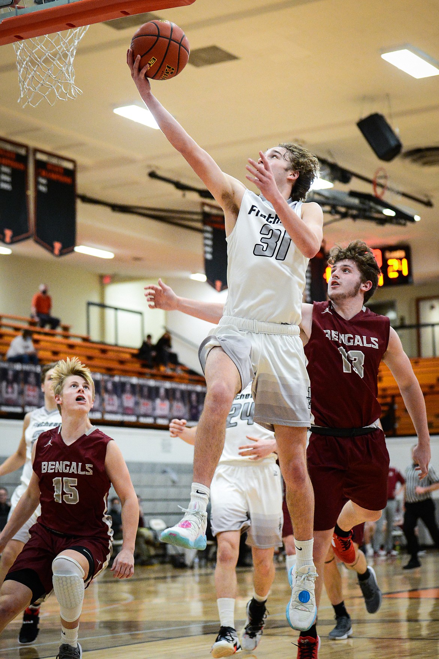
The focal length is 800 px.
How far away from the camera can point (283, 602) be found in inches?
321

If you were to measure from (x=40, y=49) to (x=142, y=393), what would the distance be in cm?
1018

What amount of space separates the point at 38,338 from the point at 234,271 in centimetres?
1353

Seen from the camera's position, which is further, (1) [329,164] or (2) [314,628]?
(1) [329,164]

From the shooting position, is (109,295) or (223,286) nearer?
(223,286)

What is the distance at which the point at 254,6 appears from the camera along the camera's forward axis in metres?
9.24

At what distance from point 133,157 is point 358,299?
34.2ft

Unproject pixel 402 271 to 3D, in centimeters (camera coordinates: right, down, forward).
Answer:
(384, -123, 1673)

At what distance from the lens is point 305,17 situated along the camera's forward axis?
9.48 meters

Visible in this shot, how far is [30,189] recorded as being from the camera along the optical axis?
15.9 m

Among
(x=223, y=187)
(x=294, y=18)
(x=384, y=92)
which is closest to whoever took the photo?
(x=223, y=187)

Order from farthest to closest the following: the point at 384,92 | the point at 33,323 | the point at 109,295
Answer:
1. the point at 109,295
2. the point at 33,323
3. the point at 384,92

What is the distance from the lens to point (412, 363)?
20.9 m

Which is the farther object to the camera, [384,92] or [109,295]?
[109,295]

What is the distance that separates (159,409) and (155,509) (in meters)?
2.28

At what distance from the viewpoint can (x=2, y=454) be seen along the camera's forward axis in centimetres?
1318

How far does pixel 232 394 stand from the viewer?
3.47 metres

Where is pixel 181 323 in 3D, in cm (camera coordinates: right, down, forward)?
(-111, -18, 2356)

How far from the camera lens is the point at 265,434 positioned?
5836mm

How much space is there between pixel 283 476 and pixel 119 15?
2819 millimetres

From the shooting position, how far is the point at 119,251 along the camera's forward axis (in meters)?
19.5

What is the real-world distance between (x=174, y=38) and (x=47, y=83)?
2.28 m

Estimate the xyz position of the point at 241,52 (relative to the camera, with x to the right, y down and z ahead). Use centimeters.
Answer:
(28, -360, 1034)
